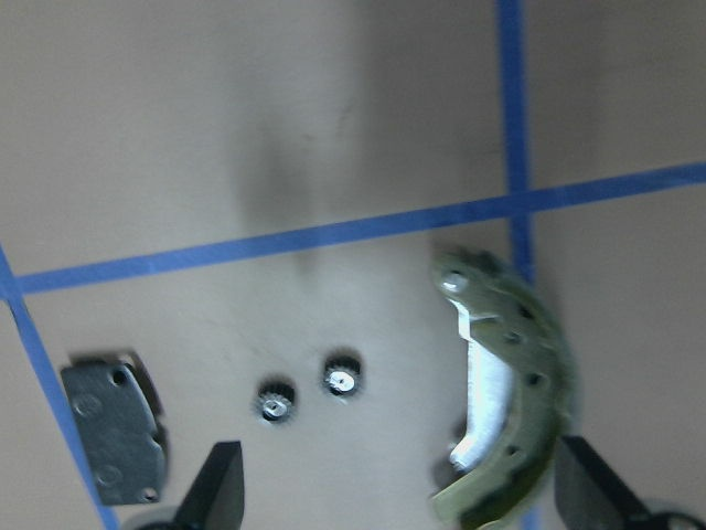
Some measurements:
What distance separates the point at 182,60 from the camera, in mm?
The depth is 207 mm.

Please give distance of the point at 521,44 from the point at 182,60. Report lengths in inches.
It's about 5.4 in.

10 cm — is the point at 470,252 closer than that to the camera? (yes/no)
no

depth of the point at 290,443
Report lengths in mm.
Looks like 276 mm.

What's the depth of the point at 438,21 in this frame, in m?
That's 0.202 m.

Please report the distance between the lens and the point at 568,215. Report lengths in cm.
About 23.0 cm.

